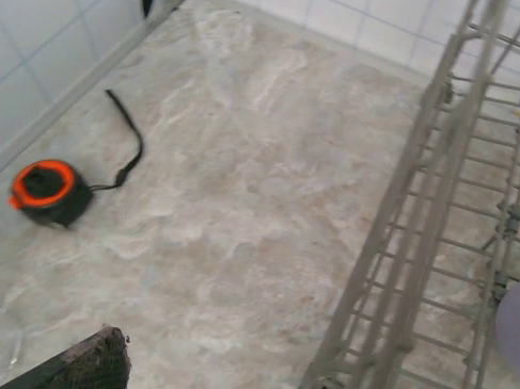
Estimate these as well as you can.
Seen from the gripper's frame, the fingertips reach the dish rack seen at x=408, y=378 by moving 6.7 cm right, 20.8 cm down and 16.6 cm forward.
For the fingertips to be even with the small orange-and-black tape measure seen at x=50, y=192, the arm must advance 24.0 cm.
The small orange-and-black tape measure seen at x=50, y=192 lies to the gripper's left.
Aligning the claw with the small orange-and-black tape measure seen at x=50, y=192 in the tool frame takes 22.9 cm left and 7.6 cm down.
